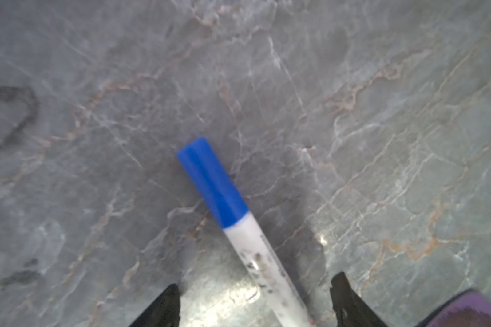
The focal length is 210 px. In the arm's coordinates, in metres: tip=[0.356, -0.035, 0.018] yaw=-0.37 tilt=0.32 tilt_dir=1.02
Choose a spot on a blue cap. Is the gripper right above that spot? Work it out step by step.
Blue cap: pixel (232, 210)
Where the gripper would land: (254, 285)
Gap right in the image ≈ -0.010 m
Gap up in the image ≈ 0.039 m
Image right, in the arm's axes = (cos(yaw), sin(yaw)) = (cos(-0.37), sin(-0.37)) = (0.932, -0.362)
Image up, in the arm's axes = (-sin(yaw), cos(yaw)) = (0.362, 0.932)
Move = gap right × image right + gap up × image up = -0.010 × (0.932, -0.362) + 0.039 × (0.362, 0.932) = (0.005, 0.040) m
Goal = tip + move = (0.356, -0.035) + (0.005, 0.040) = (0.361, 0.005) m
Length of the move = √(0.005² + 0.040²) = 0.040 m
Lined up (within 0.02 m)? 0.040 ≥ 0.02, so no
